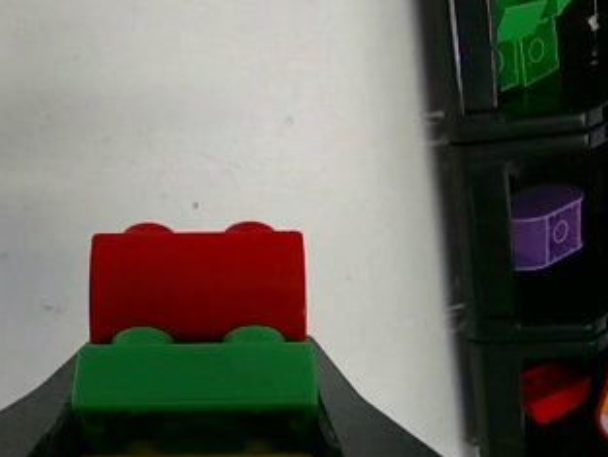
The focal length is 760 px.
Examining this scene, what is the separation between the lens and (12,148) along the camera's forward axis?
275 mm

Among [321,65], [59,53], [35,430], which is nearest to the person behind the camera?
[35,430]

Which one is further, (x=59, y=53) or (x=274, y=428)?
(x=59, y=53)

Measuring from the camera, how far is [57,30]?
0.278 metres

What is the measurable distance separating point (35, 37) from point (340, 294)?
20.7 cm

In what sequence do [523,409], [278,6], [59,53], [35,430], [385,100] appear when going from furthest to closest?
[523,409] → [385,100] → [278,6] → [59,53] → [35,430]

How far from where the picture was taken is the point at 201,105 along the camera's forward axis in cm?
32.7

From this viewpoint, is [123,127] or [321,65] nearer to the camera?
[123,127]

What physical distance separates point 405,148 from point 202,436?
0.336 metres

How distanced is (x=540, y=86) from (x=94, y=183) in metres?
0.262

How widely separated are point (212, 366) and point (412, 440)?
0.026m

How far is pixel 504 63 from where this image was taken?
0.420 metres

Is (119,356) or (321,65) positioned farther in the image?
(321,65)

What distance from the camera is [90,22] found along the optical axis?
28.7 cm

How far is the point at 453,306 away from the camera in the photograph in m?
0.477

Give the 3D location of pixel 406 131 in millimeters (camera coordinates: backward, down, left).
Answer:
(-417, -52, -55)

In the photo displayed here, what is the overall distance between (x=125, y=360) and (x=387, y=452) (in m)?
0.034

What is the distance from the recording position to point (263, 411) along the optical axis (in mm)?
94

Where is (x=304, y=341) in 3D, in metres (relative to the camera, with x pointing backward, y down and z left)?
(-0.108, 0.016, 0.000)

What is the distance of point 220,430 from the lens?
9.6 cm

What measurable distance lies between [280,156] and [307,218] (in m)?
0.037

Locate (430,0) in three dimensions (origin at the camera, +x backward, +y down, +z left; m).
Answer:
(-0.409, -0.119, -0.065)

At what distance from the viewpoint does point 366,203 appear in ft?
1.335
